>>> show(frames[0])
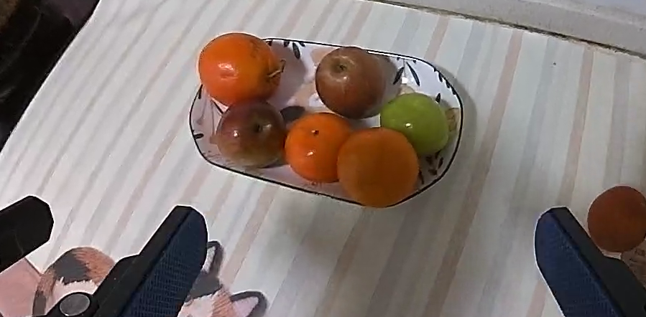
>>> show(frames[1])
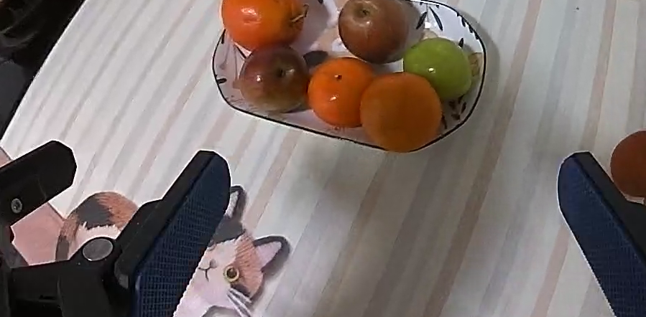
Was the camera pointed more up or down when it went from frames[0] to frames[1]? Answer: Down.
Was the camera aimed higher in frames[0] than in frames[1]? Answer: Yes.
